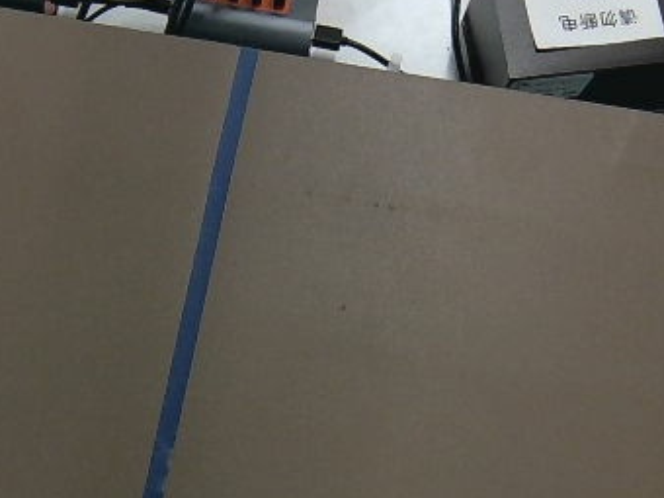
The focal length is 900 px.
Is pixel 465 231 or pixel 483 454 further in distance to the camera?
pixel 465 231

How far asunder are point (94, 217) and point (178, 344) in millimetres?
82

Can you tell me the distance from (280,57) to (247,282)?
0.129 m

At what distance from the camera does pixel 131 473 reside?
432 millimetres

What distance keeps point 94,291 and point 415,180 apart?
0.178 meters

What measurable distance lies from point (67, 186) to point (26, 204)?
2.3cm

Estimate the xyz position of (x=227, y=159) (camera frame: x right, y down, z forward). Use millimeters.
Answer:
(-56, -48, 484)

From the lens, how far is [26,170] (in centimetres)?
47.4

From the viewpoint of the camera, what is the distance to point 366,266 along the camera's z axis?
18.60 inches

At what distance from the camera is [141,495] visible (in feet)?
1.407

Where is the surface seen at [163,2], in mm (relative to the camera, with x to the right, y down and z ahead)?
(-111, -160, 596)

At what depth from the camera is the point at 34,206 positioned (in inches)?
18.46

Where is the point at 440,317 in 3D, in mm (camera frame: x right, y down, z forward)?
(55, 35, 468)

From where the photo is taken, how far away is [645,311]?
0.478 metres

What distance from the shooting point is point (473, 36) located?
612 mm

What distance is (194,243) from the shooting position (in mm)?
469

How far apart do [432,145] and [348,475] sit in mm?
181

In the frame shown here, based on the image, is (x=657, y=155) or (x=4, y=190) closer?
(x=4, y=190)

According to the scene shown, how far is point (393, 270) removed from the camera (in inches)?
18.63

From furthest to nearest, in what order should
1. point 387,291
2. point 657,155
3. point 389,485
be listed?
point 657,155 → point 387,291 → point 389,485

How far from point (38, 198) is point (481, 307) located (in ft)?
0.783

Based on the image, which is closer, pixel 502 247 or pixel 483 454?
pixel 483 454

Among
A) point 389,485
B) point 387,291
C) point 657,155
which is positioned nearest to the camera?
point 389,485
